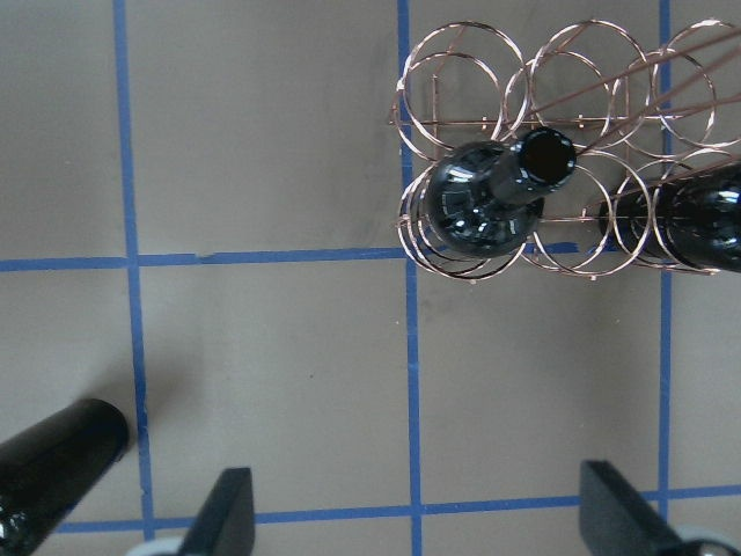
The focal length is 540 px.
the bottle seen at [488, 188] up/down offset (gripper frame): up by 94 mm
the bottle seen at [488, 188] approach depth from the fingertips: 131 mm
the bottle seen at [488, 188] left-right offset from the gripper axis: right by 48 mm
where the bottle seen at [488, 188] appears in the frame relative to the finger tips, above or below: above
